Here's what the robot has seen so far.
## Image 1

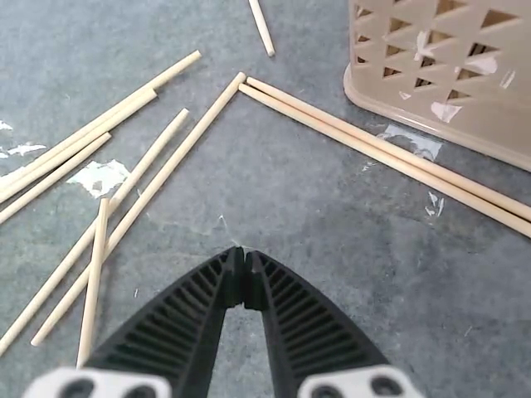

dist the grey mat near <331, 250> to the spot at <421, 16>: 11.0 cm.
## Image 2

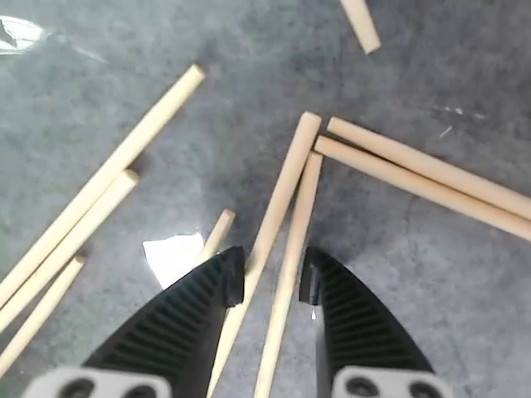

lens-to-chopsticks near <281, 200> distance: 11.5 cm.
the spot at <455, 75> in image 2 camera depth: 10.2 cm.
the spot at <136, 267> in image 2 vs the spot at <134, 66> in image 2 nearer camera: The spot at <134, 66> in image 2.
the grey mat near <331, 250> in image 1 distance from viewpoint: 19.2 cm.
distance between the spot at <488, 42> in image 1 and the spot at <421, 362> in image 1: 13.3 cm.
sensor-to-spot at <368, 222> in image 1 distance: 19.2 cm.
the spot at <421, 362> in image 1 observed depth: 16.9 cm.
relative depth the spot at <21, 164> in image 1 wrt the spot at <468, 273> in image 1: 7.7 cm.
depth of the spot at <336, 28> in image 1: 23.0 cm.
